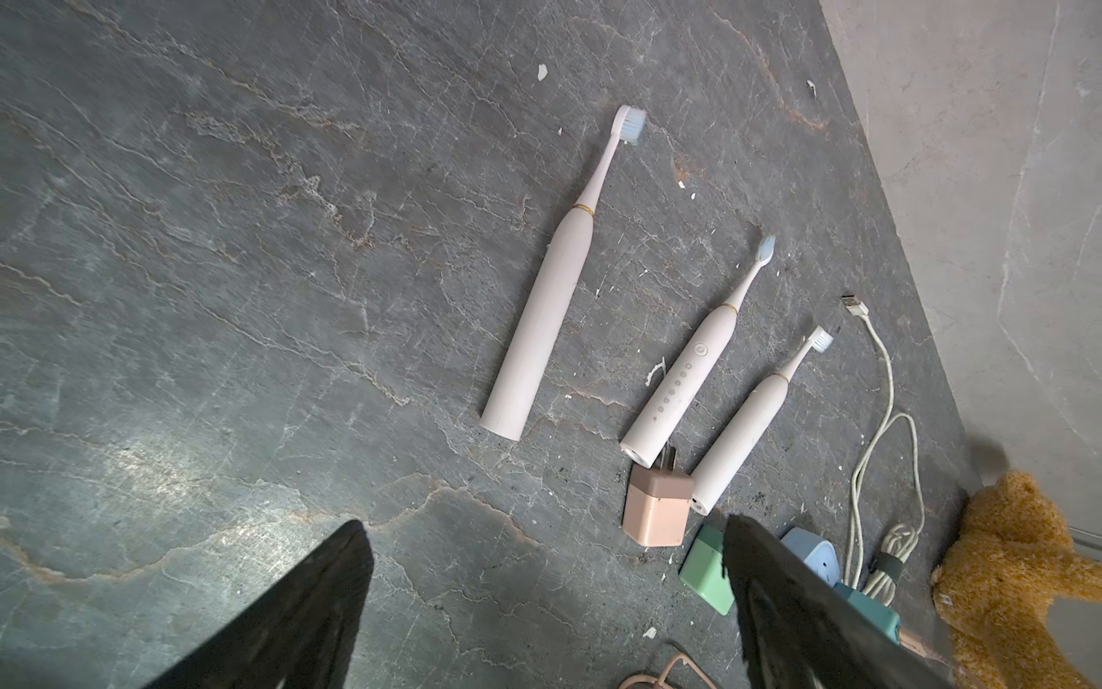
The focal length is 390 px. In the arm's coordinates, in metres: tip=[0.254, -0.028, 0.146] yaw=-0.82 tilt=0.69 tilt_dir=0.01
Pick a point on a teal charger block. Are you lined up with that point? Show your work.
Teal charger block: at (702, 570)
Spot straight below the gripper: (430, 431)
Gap right in the picture ≈ 0.199 m
Gap up in the picture ≈ -0.116 m
Picture right, in the arm's axes = (cos(yaw), sin(yaw)) = (cos(-0.82), sin(-0.82)) = (0.682, -0.731)
Picture up, in the arm's axes = (-sin(yaw), cos(yaw)) = (0.731, 0.682)
Move = gap right * picture right + gap up * picture up = 0.199 * (0.682, -0.731) + (-0.116) * (0.731, 0.682) = (0.051, -0.225) m
New position = tip + move = (0.254, -0.028) + (0.051, -0.225) = (0.305, -0.253) m
Length of the move = sqrt(0.051^2 + (-0.225)^2) = 0.231 m
Lined up (within 0.02 m)? 0.231 >= 0.02, so no
